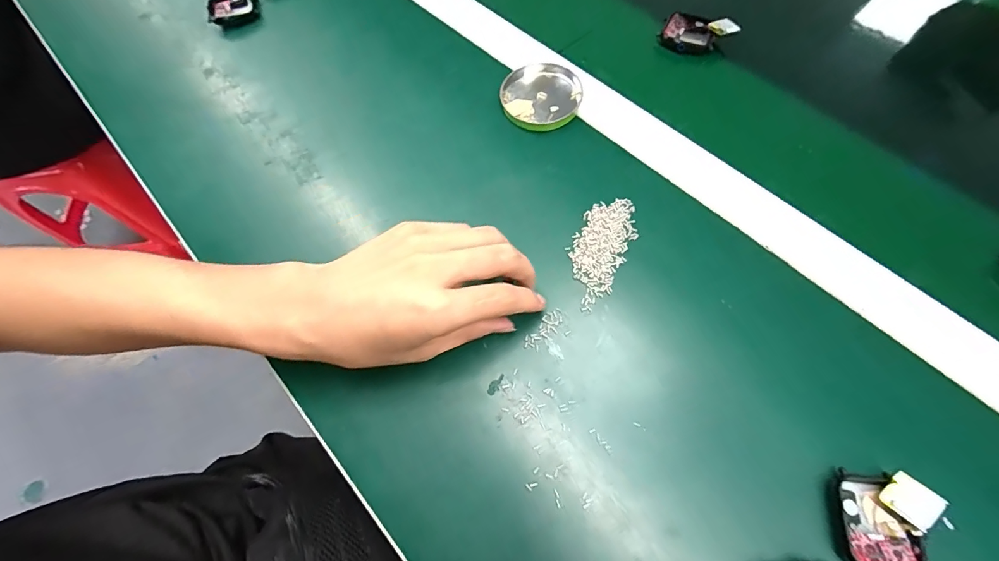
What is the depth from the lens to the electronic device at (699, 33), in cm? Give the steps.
Edges: (664, 22), (740, 31)
Real span across the view ≈ 6.7 cm
Apparent span = √((740 − 664)² + (31 − 22)²) = 77 px
Focal length ≈ 440 px
Depth = focal length × real span / apparent span = 440 × 6.7 / 77 = 38.3 cm
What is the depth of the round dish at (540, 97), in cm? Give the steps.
Edges: (498, 95), (583, 95)
Real span across the view ≈ 7.0 cm
Apparent span = 583 − 498 = 85 px
Depth = focal length × real span / apparent span = 440 × 7.0 / 85 = 36.2 cm
